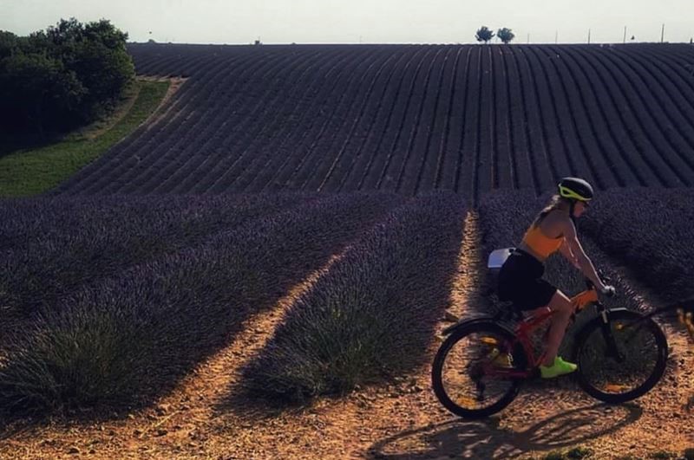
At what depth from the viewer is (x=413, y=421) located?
215 inches

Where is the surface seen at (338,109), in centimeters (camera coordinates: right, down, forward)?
(-39, -577, 3769)

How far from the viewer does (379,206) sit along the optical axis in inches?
720

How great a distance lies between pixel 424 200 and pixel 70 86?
915 inches

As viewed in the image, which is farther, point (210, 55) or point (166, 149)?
point (210, 55)

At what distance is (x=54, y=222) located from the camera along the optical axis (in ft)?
43.3

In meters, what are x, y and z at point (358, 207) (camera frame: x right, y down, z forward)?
(0.25, -0.49, 17.09)

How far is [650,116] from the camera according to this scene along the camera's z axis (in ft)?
111

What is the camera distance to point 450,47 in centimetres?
5572

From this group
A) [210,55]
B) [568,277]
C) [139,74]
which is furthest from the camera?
[210,55]

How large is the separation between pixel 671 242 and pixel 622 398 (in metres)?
5.36

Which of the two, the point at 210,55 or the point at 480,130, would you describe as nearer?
the point at 480,130

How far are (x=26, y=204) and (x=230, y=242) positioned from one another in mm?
8733

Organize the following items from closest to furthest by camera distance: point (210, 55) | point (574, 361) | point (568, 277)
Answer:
point (574, 361) < point (568, 277) < point (210, 55)

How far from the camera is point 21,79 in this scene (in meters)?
34.2

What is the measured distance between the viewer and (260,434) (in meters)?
5.25

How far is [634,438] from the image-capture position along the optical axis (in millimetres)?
5004

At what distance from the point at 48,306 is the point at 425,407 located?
4.58 meters

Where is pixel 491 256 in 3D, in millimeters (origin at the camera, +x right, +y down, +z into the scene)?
(1025, 191, 5586)

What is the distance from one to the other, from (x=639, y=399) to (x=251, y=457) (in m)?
2.87

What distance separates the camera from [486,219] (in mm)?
16141

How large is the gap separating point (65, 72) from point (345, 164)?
14.6 metres

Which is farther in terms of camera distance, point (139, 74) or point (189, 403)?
point (139, 74)
